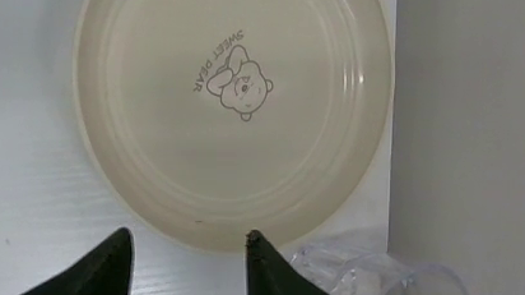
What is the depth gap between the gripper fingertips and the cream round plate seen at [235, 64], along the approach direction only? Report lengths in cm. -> 15.5 cm.
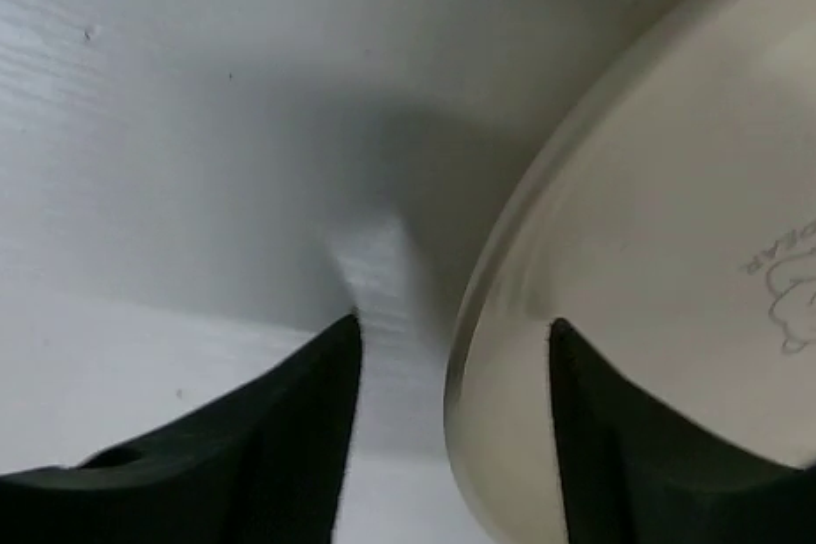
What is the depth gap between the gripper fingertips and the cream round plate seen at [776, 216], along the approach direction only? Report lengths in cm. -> 1.9 cm.
